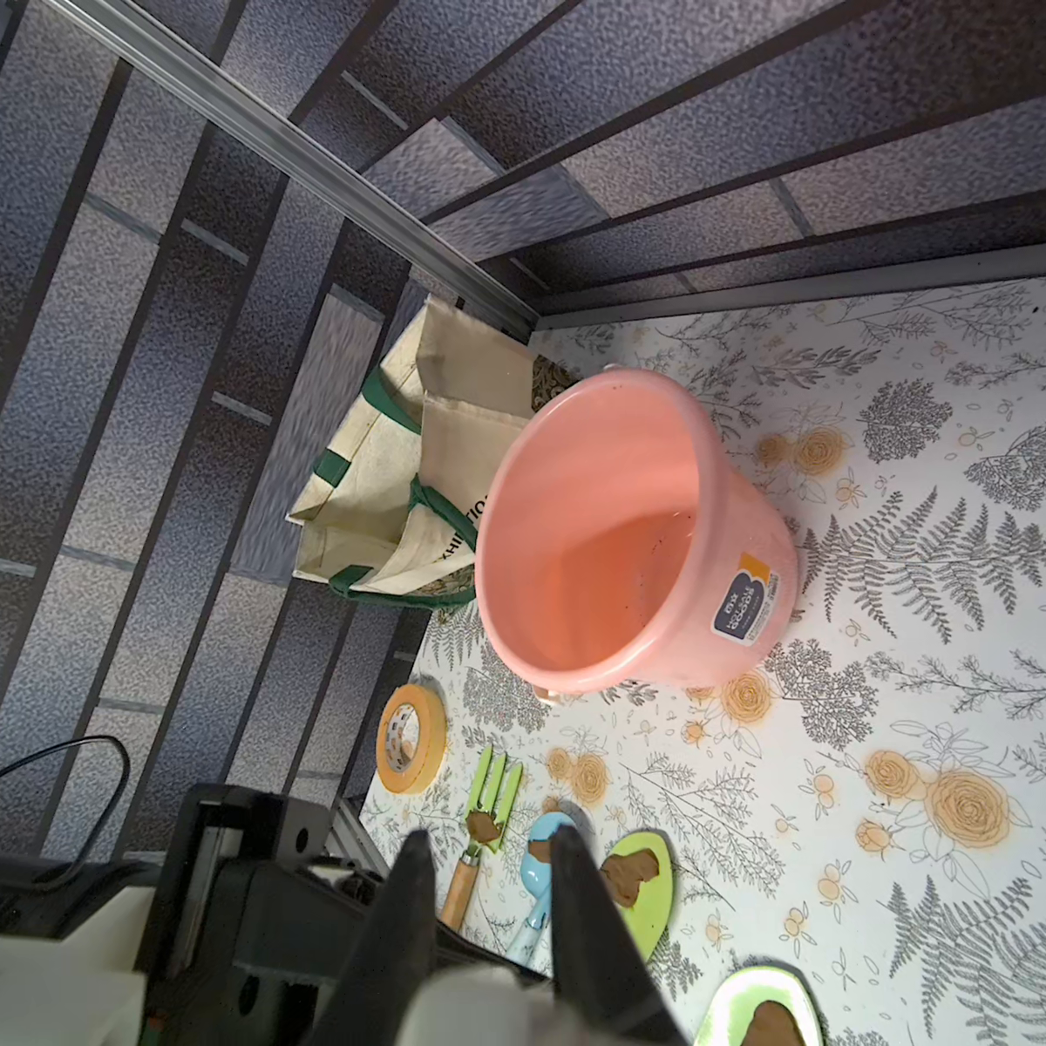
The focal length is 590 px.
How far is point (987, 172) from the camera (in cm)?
40.4
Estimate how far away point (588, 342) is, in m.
0.74
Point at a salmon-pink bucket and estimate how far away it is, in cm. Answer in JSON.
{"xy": [637, 560], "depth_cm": 54.9}
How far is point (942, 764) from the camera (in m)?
0.36
